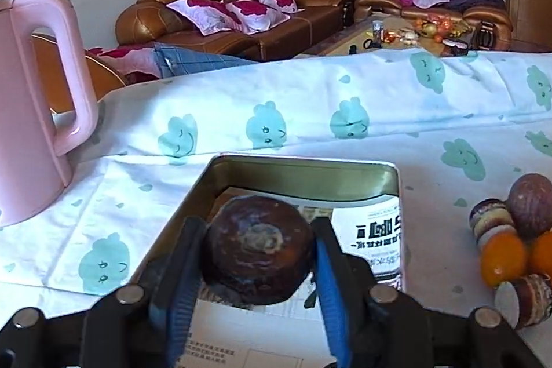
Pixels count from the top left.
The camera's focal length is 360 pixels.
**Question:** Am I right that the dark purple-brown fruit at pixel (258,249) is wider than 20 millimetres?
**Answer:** Yes

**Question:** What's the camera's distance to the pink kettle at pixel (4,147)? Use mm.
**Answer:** Roughly 275 millimetres

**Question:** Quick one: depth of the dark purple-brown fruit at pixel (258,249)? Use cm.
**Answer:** Roughly 10.0 centimetres

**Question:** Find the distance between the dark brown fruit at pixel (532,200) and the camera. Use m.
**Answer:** Roughly 0.197 metres

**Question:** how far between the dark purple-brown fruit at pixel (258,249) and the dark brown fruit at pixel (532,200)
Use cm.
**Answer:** Roughly 22.2 centimetres

